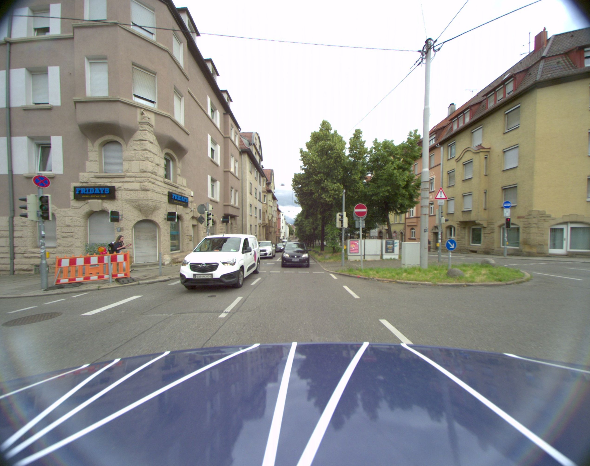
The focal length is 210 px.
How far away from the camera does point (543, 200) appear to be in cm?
1606

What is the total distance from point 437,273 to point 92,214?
15.8m

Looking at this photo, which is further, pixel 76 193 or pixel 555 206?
pixel 555 206

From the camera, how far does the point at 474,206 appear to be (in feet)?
67.8

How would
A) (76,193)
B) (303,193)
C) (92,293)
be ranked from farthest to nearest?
1. (303,193)
2. (76,193)
3. (92,293)

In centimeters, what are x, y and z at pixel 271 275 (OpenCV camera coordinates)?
(-113, 202, 994)

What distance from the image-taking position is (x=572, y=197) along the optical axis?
15.4 meters

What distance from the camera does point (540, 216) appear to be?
16.1m

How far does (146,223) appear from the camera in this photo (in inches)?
420

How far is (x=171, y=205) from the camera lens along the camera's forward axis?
11774 mm

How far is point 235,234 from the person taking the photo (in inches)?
943

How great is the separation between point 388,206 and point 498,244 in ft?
36.4

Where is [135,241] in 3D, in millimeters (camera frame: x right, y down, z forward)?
(-7808, 449, 10323)

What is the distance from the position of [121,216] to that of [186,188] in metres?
4.21

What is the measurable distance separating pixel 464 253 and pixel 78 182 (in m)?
31.4

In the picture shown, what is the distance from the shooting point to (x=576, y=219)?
15315mm

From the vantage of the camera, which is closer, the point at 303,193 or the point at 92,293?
the point at 92,293

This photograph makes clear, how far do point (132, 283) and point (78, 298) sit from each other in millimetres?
1420

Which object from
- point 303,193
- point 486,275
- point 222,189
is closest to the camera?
point 486,275

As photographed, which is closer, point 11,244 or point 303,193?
point 11,244

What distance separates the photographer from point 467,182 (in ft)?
70.7

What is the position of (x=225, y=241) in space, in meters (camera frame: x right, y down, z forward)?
(-2.49, 0.32, 7.53)

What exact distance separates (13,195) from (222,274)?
12.5 metres
